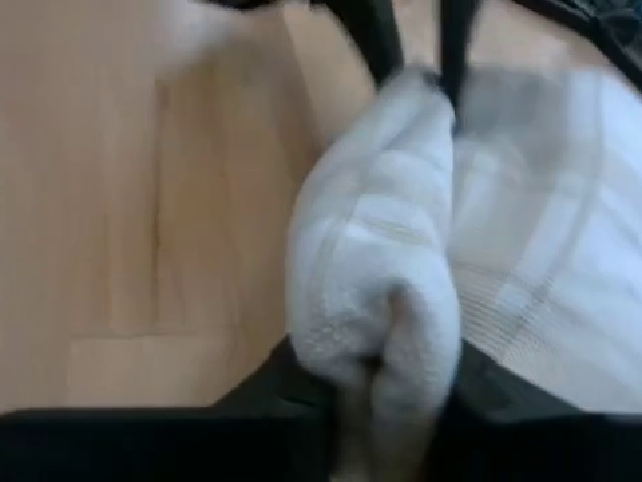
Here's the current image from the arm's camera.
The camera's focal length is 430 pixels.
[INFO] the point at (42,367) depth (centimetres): 10.3
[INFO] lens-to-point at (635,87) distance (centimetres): 57.6
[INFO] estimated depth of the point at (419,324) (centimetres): 7.4
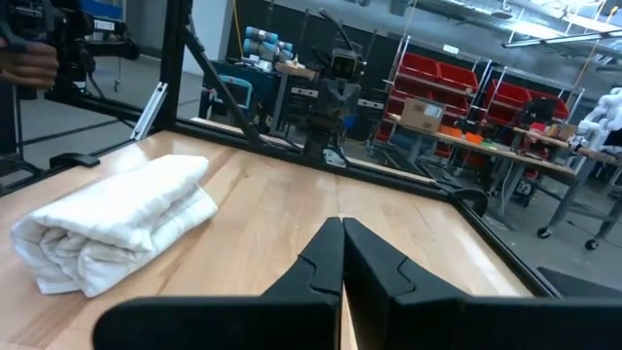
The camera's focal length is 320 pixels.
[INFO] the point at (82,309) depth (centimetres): 26.1
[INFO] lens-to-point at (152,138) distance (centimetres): 66.0
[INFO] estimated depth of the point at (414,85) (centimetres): 369.7
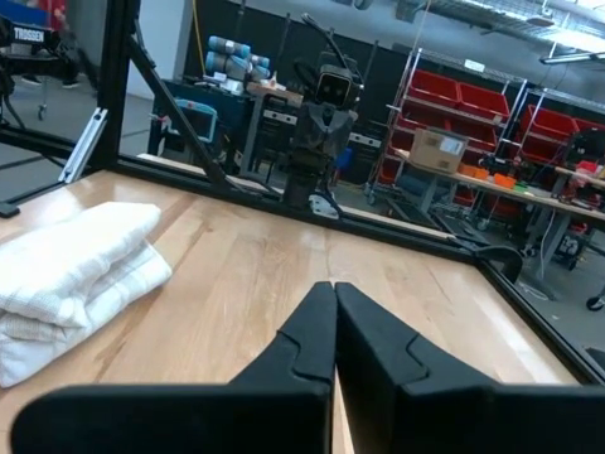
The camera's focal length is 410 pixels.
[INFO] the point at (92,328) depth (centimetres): 31.5
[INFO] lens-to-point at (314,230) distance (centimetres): 72.2
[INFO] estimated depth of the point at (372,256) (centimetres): 67.4
